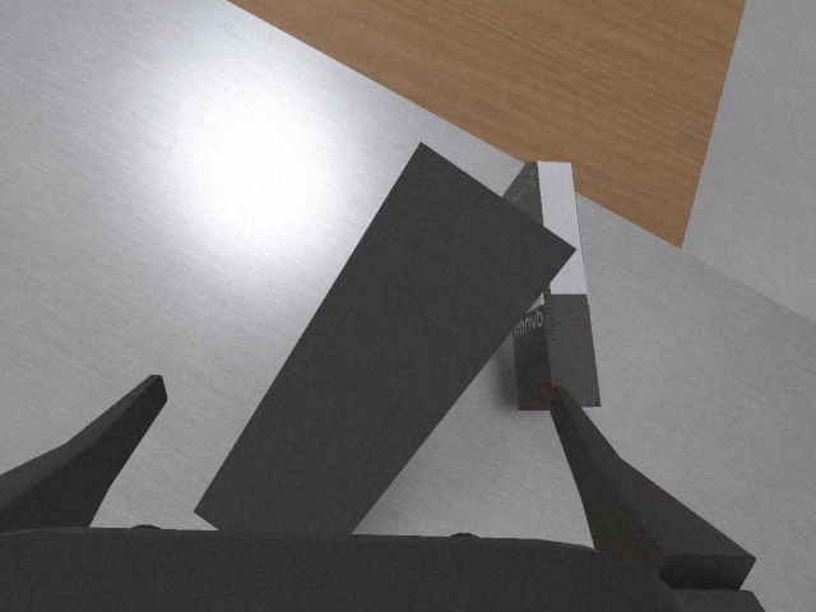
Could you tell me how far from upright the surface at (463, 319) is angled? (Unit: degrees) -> 57°
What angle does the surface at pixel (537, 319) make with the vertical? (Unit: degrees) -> 1°
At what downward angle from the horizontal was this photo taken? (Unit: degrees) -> 75°
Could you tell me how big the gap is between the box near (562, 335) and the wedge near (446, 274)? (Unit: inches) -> 0.6 inches
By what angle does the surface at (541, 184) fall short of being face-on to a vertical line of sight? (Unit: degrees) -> 0°
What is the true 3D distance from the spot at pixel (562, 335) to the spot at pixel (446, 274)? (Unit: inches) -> 3.2 inches
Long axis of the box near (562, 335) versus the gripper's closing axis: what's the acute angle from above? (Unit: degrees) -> 87°
